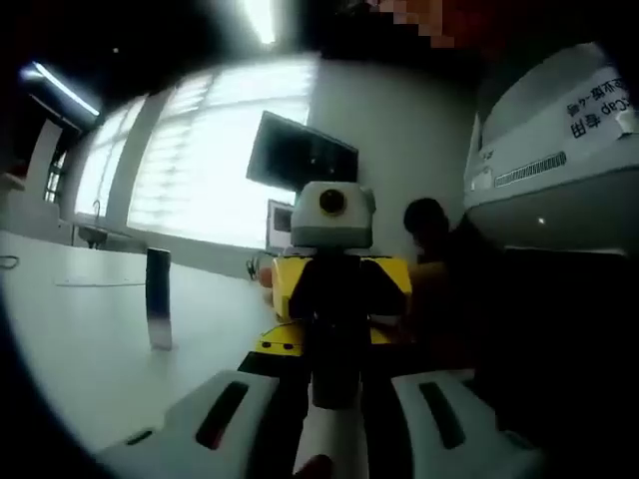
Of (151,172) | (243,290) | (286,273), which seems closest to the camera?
(286,273)

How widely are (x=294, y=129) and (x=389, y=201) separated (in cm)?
70.5

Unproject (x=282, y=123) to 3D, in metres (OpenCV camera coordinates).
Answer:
(-0.223, -0.545, 0.963)

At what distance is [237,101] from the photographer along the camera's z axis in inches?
60.54

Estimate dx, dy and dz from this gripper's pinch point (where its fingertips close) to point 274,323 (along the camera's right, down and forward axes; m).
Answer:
(-0.101, 0.134, 0.260)

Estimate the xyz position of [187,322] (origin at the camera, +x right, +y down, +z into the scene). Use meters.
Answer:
(-0.238, 0.157, 0.282)

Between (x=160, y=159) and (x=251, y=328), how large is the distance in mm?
2102

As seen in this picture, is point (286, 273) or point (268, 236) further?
point (268, 236)

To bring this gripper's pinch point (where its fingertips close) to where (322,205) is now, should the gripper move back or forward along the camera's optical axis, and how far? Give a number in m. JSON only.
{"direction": "forward", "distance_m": 0.104}

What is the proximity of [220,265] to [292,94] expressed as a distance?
1.47 meters

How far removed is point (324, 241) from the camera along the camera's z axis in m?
0.23

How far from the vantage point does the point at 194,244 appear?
1342 millimetres

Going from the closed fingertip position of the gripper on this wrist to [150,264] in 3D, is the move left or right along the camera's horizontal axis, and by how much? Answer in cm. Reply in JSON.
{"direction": "left", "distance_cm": 19.6}

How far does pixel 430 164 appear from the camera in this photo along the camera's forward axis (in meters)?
1.28

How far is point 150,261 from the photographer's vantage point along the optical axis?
17.7cm

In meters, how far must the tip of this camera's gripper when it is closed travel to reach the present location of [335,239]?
0.11

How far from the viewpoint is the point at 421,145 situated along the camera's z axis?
1312 mm

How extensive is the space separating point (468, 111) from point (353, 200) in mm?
1946

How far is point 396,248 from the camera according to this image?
1.20 meters

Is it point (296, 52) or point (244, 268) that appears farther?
point (296, 52)

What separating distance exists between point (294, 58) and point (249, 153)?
1.23 metres

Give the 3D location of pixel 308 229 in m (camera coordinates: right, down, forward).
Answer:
(-0.019, -0.002, 0.226)

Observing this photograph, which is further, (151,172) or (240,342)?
(151,172)

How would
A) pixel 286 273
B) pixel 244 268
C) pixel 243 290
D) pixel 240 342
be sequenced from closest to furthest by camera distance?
pixel 286 273, pixel 240 342, pixel 243 290, pixel 244 268

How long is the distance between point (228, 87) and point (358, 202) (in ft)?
7.33

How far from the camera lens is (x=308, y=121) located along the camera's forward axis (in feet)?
4.67

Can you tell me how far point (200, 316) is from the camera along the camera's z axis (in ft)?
1.08
